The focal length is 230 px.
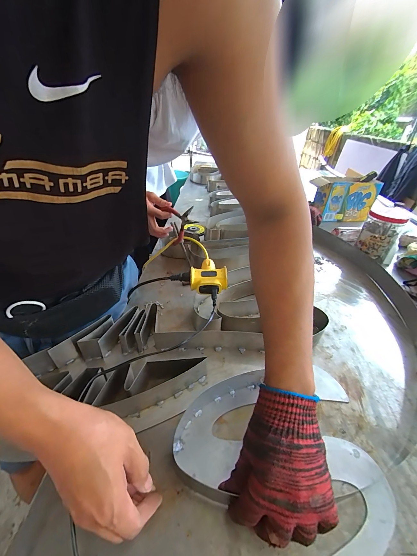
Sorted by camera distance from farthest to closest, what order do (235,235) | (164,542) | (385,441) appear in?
(235,235) > (385,441) > (164,542)

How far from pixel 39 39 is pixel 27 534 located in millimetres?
456

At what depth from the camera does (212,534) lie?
10.37 inches

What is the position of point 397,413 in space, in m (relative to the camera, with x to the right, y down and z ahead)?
(0.313, 0.224, 0.385)

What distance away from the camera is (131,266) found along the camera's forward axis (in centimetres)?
52.0

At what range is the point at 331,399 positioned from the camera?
401 mm

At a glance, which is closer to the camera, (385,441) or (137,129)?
(137,129)

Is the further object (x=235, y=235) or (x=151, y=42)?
(x=235, y=235)

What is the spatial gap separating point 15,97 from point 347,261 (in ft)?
2.935

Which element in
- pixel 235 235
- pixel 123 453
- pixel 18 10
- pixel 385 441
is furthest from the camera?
pixel 235 235

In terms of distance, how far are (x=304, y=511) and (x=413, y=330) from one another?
1.563ft

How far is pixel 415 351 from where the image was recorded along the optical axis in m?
0.495

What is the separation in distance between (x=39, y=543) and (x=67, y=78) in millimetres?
442

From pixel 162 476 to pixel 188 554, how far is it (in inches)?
2.97

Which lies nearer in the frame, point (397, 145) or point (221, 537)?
point (221, 537)

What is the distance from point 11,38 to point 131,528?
390mm

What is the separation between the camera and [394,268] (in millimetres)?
765

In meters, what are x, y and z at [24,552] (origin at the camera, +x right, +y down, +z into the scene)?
(-0.196, 0.292, 0.247)

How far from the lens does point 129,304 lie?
553mm

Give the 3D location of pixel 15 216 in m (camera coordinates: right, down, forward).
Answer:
(-0.188, -0.060, 0.226)

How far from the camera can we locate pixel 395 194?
174.7 cm

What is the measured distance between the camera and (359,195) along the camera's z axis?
97.2 centimetres

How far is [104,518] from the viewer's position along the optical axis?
200 millimetres
